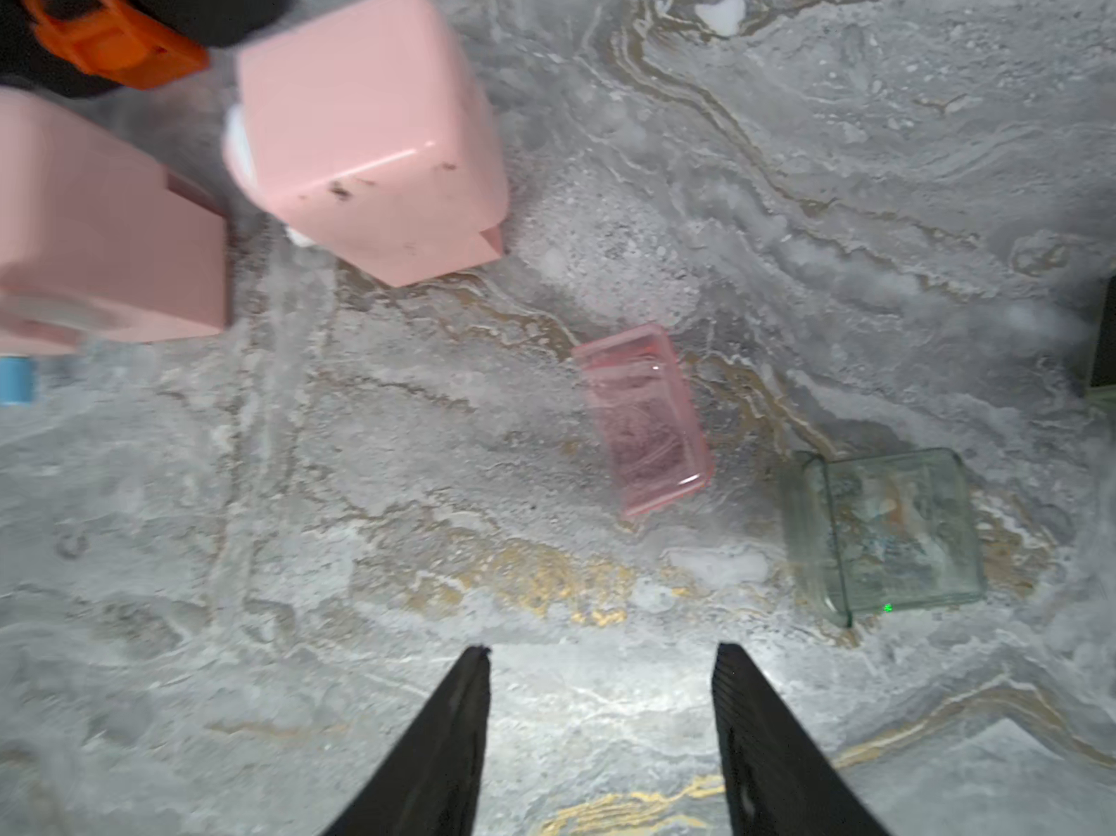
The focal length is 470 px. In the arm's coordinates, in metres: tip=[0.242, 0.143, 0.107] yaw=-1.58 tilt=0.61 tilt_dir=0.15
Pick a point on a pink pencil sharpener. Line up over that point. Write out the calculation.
Pink pencil sharpener: pixel (369, 138)
Spot straight below the gripper: (635, 574)
Error right in the image: about -0.071 m
Error up in the image: about 0.124 m
Image right, in the arm's axes = (cos(yaw), sin(yaw)) = (cos(-1.58), sin(-1.58)) = (-0.009, -1.000)
Image up, in the arm's axes = (-sin(yaw), cos(yaw)) = (1.000, -0.009)
Move = error right * image right + error up * image up = -0.071 * (-0.009, -1.000) + 0.124 * (1.000, -0.009) = (0.125, 0.070) m
New position = tip + move = (0.242, 0.143) + (0.125, 0.070) = (0.367, 0.213) m
Distance to move = sqrt(0.125^2 + 0.070^2) = 0.143 m
Lined up already (within 0.02 m)? 0.143 >= 0.02, so no
